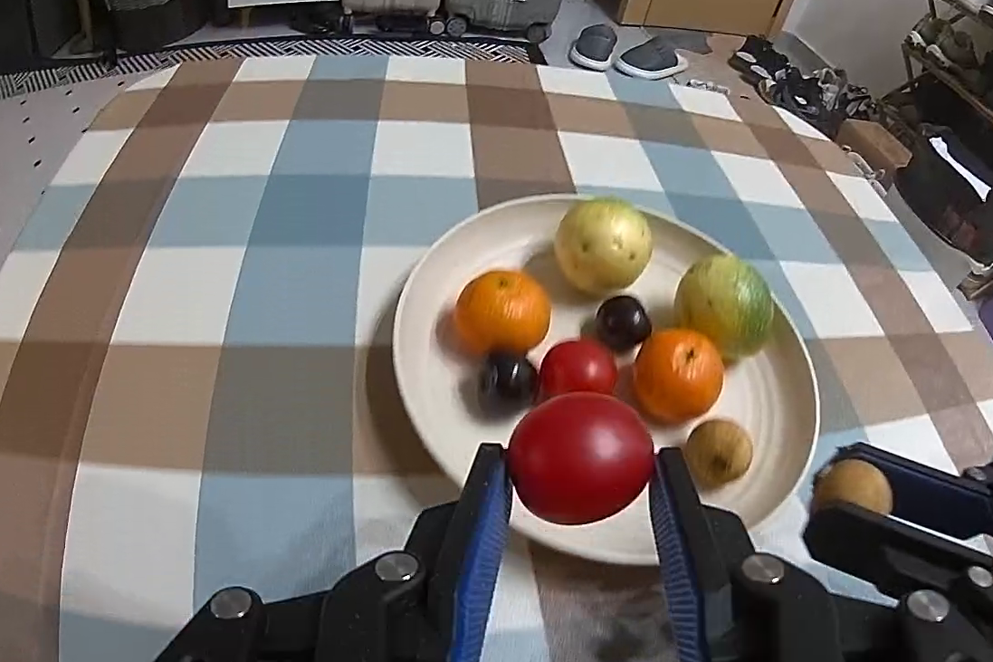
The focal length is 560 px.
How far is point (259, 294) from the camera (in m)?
0.24
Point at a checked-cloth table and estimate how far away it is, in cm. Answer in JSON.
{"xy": [233, 292], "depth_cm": 23.9}
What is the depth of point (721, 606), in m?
0.08
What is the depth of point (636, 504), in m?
0.22
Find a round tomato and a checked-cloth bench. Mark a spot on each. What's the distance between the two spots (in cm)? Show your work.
Round tomato: at (580, 468), depth ≈ 11.1 cm
Checked-cloth bench: at (171, 329), depth ≈ 21.5 cm
Difference across the image ≈ 19.7 cm
Depth difference = 21.5 - 11.1 = 10.4 cm
Straight-line distance = sqrt(difference across the image^2 + depth difference^2) = sqrt(19.7^2 + 10.4^2) = 22.3 cm
